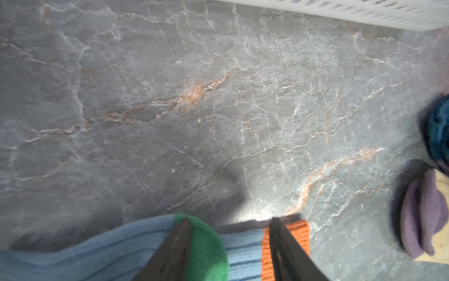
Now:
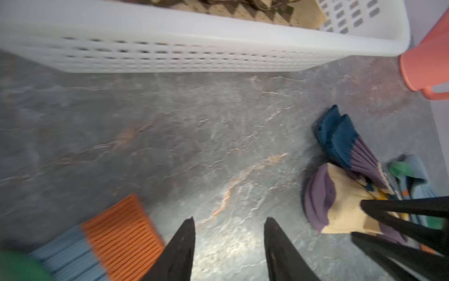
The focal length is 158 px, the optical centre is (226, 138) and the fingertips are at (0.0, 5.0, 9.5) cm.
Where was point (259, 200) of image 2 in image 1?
[342, 205]
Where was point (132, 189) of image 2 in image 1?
[193, 168]
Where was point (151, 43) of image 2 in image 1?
out of view
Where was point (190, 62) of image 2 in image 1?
out of view
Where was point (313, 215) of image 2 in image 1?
[412, 237]
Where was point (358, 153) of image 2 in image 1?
out of view
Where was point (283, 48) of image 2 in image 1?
out of view
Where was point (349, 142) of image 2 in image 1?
out of view
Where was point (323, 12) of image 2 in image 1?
out of view
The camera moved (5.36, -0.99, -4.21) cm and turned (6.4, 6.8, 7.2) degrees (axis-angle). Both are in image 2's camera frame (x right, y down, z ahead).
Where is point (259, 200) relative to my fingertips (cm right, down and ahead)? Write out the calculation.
Same point in image 1: (342, 205)
Lens distortion: small
Without the rotation = (342, 205) rotated by (-6.4, -6.8, -7.2) degrees = (328, 207)
Disparity in x = 328 − 259 = 69 px
Pixels from centre = 328 − 226 = 102 px
Depth = (focal length × move right − pixels from centre × move ahead) ÷ disparity = (158 × 5.36 − 102 × (-4.21)) ÷ 69 = (846.88 − (-429.42)) ÷ 69 = 1276.3 ÷ 69 = 18.5 cm
Right of the camera ≈ 3.9 cm
Down from the camera ≈ 6.9 cm
From the fingertips = (right, down, depth) − fingertips = (3.9, 6.9, 18.5) − (0.0, 5.0, 9.5) = (3.9, 1.9, 9.0) cm
Would closing now pinch that exact spot? no
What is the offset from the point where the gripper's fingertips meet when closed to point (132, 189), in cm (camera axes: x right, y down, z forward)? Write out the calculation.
Same point in image 1: (193, 168)
Lens distortion: small
Without the rotation = (193, 168) rotated by (-6.4, -6.8, -7.2) degrees = (177, 193)
Disparity in x = 177 − 132 = 45 px
Pixels from centre = 177 − 226 = -49 px
Depth = (focal length × move right − pixels from centre × move ahead) ÷ disparity = (158 × 5.36 − (-49) × (-4.21)) ÷ 45 = (846.88 − 206.29) ÷ 45 = 640.59 ÷ 45 = 14.2 cm
Right of the camera ≈ -8.5 cm
Down from the camera ≈ 4.3 cm
From the fingertips = (right, down, depth) − fingertips = (-8.5, 4.3, 14.2) − (0.0, 5.0, 9.5) = (-8.5, -0.7, 4.7) cm
Would closing now pinch that exact spot? no
